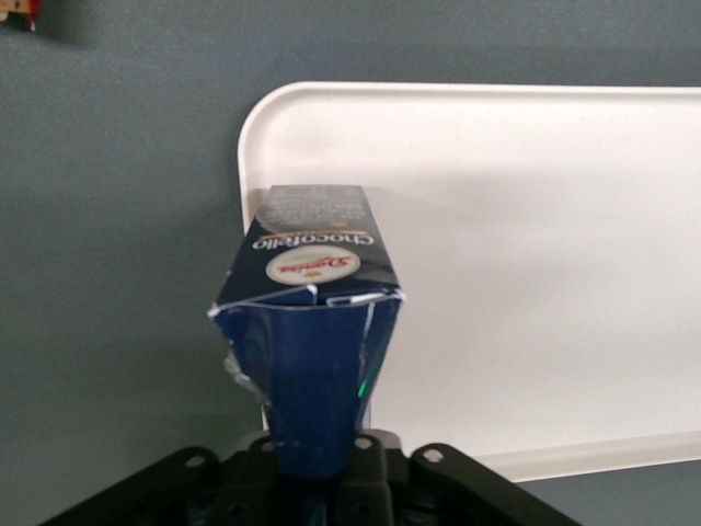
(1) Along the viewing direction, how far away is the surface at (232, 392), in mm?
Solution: approximately 237 mm
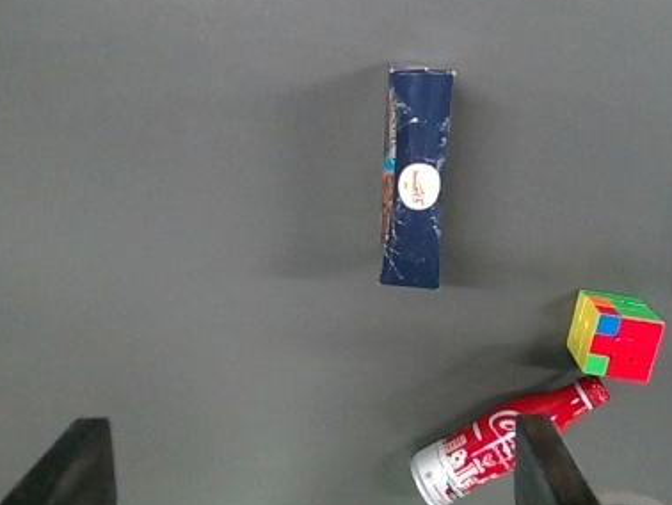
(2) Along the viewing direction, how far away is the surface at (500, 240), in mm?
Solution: approximately 584 mm
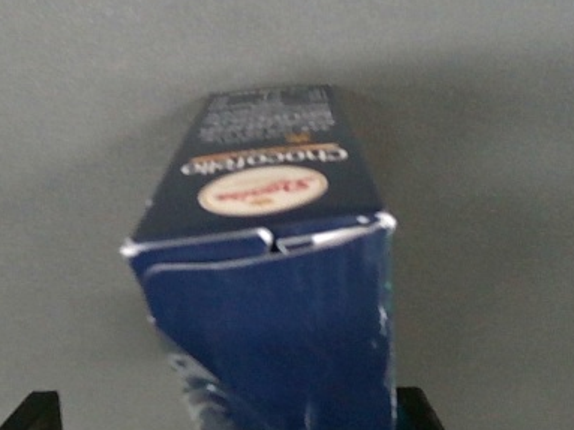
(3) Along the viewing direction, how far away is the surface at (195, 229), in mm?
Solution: approximately 87 mm
